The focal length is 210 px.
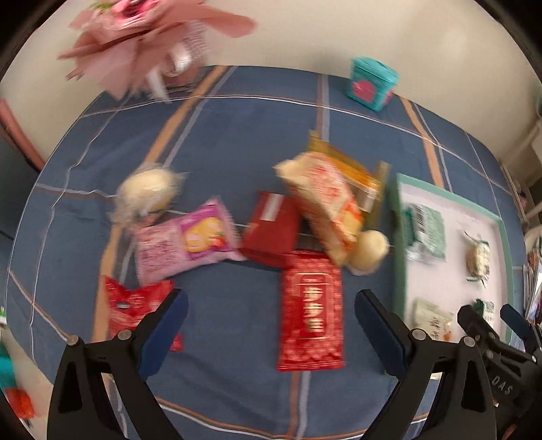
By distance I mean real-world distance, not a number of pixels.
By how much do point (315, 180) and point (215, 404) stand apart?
0.216 m

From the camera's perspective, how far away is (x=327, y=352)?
157 millimetres

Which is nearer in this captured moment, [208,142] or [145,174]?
[145,174]

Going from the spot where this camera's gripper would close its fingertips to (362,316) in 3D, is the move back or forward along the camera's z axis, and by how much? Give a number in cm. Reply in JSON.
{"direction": "back", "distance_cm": 3.5}

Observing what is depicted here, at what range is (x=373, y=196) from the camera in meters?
0.185

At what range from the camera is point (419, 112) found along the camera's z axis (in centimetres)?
32.3

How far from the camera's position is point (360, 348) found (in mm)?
163

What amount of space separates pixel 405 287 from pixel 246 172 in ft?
0.685

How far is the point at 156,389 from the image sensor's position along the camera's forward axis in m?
0.137

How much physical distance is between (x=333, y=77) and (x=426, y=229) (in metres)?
0.374

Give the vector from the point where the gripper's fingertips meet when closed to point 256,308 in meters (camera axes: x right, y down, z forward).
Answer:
(-0.012, 0.034, 0.047)

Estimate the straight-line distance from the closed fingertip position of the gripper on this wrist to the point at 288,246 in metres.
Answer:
0.048

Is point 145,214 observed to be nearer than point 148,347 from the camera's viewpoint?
No

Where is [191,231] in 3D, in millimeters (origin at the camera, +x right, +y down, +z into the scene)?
(-66, -1, 167)

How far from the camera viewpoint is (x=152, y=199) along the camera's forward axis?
173mm

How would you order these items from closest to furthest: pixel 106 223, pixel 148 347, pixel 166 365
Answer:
pixel 148 347 → pixel 166 365 → pixel 106 223

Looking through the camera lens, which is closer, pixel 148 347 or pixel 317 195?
pixel 148 347

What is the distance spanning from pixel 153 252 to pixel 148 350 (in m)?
0.120

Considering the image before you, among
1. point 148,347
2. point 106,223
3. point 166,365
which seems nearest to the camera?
point 148,347

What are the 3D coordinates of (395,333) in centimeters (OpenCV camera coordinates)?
(5.1, 4.1, 6.6)

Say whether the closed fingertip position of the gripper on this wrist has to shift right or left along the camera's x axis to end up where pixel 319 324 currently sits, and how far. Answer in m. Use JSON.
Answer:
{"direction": "right", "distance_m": 0.044}

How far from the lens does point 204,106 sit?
282 millimetres

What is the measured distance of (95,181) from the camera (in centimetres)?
22.5

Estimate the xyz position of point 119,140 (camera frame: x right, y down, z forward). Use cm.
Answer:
(-25.4, -15.6, 25.8)

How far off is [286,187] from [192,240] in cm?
11.7

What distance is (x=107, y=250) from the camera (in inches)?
7.38

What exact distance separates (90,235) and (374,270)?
13.31 inches
